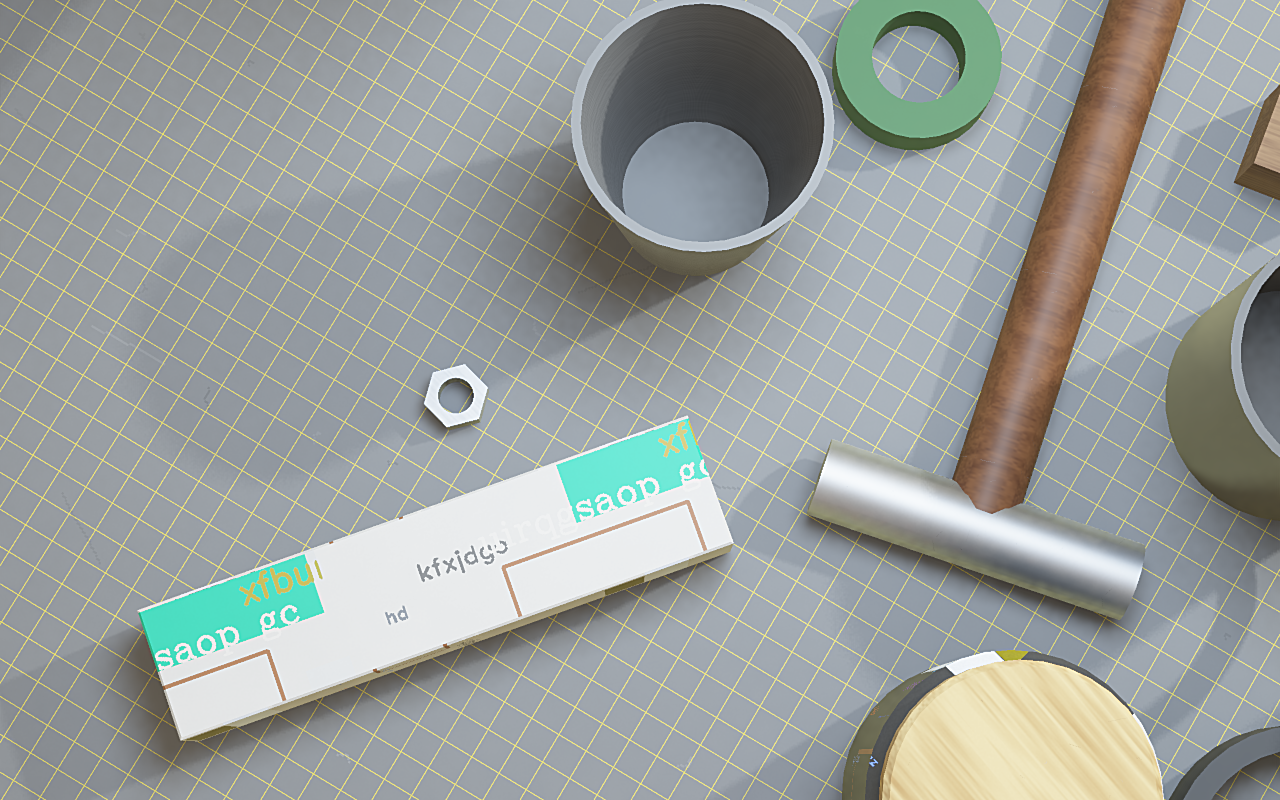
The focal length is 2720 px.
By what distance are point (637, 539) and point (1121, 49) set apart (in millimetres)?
235

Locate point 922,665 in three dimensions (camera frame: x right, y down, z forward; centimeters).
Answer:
(9.5, 9.0, 92.0)

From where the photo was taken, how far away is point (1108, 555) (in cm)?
90.0

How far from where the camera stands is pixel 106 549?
0.926 m

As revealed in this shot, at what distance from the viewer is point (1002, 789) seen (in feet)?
2.614

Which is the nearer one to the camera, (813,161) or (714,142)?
(813,161)

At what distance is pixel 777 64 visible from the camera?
0.860 m

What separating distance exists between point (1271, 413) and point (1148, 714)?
111 mm

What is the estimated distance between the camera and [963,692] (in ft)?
2.626

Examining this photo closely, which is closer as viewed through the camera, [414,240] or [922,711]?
[922,711]

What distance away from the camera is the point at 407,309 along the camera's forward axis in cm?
93.6

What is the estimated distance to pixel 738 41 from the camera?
2.830ft

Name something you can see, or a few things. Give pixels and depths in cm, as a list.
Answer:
- cup (701, 130): 94.1 cm
- hammer (1030, 363): 90.8 cm

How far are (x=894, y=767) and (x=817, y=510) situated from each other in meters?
0.132

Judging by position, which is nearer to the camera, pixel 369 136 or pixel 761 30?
pixel 761 30

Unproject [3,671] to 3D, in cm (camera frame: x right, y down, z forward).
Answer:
(-21.5, 9.2, 92.0)

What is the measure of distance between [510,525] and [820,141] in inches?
6.43

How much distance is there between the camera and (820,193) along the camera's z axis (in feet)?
3.090
